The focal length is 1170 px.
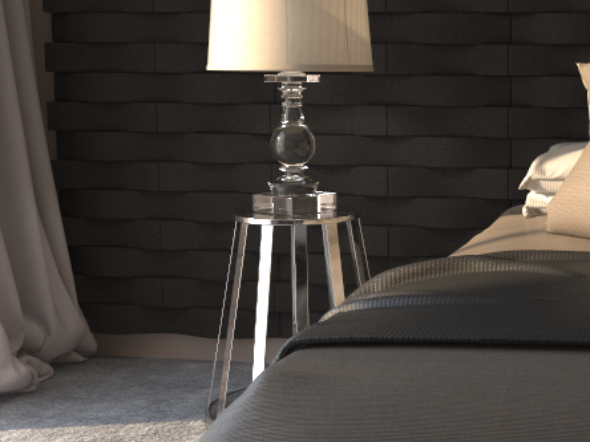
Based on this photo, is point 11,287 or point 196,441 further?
point 11,287

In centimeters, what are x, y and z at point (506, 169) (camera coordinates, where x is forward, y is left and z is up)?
(370, -67, 17)

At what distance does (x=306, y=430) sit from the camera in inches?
68.0

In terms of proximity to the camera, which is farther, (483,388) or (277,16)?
(277,16)

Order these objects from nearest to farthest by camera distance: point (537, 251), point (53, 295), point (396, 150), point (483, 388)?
point (483, 388) < point (537, 251) < point (396, 150) < point (53, 295)

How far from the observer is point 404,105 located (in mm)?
3824

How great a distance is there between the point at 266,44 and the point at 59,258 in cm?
138

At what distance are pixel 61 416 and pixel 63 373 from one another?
510 mm

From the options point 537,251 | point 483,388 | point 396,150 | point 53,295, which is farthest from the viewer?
point 53,295

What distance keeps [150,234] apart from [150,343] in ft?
1.35

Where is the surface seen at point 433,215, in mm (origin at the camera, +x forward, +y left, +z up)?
(3804, -444, 16)

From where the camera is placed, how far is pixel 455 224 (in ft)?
12.4

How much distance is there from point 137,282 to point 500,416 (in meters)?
2.73

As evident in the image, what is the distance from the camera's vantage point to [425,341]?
1.86 m

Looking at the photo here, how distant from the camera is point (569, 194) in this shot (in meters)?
2.67

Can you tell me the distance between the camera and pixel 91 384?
4019 millimetres

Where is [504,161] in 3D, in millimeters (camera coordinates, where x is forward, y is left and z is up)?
(3735, -665, 192)

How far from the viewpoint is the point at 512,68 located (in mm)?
3645

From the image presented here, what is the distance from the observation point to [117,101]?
4.16 m

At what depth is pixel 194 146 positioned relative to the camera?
409 centimetres

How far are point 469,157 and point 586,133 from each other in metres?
0.39

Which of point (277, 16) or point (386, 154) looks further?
point (386, 154)

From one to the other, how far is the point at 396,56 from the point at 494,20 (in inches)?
13.3
